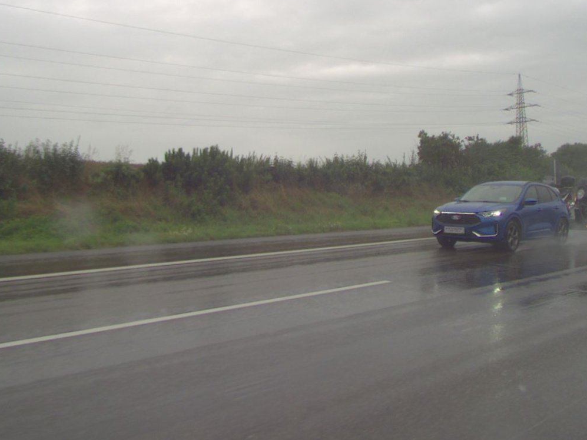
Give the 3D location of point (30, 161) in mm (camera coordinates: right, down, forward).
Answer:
(-8400, -1789, 18057)

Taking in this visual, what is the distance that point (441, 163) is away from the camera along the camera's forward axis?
34.4 meters

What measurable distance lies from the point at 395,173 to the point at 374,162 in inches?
69.9

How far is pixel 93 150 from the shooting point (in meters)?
19.6

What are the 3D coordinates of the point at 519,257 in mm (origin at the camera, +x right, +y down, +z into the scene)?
(4514, 715, 12155)

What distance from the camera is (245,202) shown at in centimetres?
2197

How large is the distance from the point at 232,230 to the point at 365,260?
6.92 metres

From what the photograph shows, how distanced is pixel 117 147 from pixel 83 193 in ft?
8.07

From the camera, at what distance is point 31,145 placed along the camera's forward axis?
17744mm

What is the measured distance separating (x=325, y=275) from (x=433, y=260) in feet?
10.1

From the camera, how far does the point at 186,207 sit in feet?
65.0

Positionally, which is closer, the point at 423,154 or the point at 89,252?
the point at 89,252

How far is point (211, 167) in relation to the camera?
22085 millimetres

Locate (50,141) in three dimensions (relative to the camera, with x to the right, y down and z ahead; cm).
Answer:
(-835, -260, 1950)

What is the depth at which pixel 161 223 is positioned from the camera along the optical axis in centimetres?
1835

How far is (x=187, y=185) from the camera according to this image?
71.4 feet

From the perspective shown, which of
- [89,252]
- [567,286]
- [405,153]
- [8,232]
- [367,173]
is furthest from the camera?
[405,153]

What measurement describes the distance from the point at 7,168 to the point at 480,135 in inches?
1121

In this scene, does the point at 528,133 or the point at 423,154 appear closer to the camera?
the point at 423,154

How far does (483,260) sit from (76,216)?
11528 millimetres

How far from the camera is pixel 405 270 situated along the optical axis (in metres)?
10.2

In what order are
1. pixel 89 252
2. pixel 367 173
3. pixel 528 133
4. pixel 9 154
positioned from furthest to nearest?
pixel 528 133, pixel 367 173, pixel 9 154, pixel 89 252
